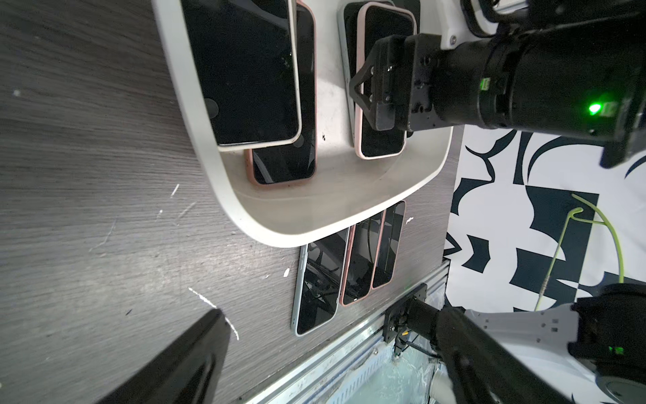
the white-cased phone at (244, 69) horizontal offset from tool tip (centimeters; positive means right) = -5.6
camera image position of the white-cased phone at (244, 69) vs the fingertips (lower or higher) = higher
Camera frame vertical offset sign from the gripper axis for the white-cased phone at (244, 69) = up
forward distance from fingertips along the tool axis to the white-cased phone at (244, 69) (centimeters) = 10.7
